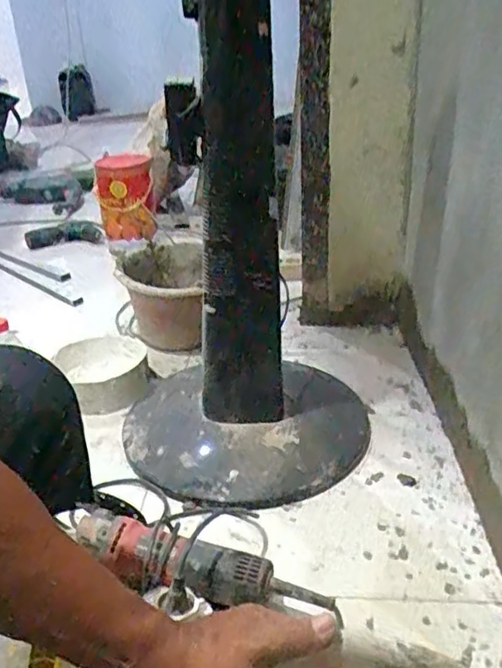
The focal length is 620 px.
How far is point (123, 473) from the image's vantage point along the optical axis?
908 mm

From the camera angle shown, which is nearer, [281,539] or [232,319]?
[281,539]

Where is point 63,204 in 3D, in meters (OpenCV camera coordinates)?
(-0.639, -0.439, 2.112)

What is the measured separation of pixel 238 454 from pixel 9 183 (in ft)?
5.847

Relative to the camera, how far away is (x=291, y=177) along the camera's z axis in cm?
132.9

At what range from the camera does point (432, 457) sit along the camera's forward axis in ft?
2.964

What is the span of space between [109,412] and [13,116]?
6.426 feet

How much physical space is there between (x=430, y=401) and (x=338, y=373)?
173 millimetres

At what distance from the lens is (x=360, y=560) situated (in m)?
0.744

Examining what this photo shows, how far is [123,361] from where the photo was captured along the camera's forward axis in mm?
1165

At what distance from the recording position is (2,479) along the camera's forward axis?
407mm

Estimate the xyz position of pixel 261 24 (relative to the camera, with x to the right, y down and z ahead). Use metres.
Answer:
(0.011, -0.340, 0.701)

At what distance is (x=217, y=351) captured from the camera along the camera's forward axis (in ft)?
3.265

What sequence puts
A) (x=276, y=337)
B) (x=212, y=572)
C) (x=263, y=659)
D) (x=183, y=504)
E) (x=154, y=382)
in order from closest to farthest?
(x=263, y=659)
(x=212, y=572)
(x=183, y=504)
(x=276, y=337)
(x=154, y=382)

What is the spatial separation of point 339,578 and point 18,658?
37.4cm

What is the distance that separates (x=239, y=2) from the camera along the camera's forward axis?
0.740 meters

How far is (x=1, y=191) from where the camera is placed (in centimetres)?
224.5

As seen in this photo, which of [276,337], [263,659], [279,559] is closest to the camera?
[263,659]

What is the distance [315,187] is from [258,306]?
37.3 cm

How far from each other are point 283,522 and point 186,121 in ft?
1.715

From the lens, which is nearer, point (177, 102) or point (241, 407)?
point (177, 102)

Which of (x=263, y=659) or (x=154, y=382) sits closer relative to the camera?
(x=263, y=659)

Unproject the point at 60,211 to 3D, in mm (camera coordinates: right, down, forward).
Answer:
(-633, -407, 2063)
